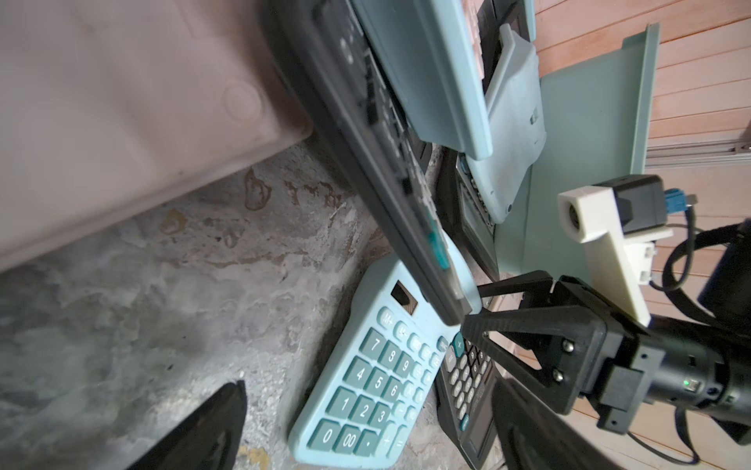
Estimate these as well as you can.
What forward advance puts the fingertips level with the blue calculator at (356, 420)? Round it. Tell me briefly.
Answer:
I'd say 3 cm.
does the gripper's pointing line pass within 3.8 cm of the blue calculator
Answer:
Nope.
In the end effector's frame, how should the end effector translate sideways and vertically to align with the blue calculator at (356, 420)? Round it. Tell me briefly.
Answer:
It's 1 cm to the left and 6 cm down.
